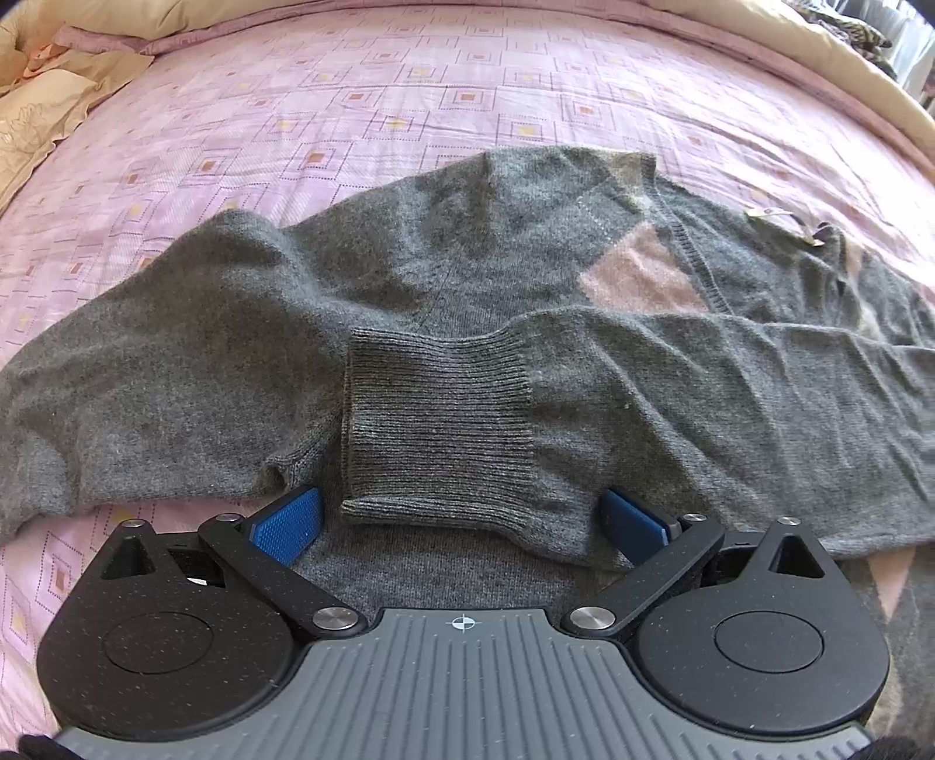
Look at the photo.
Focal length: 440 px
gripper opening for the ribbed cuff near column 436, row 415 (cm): 6.3
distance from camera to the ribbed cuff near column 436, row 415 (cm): 14.7
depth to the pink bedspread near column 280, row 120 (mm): 251
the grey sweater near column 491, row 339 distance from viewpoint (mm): 160
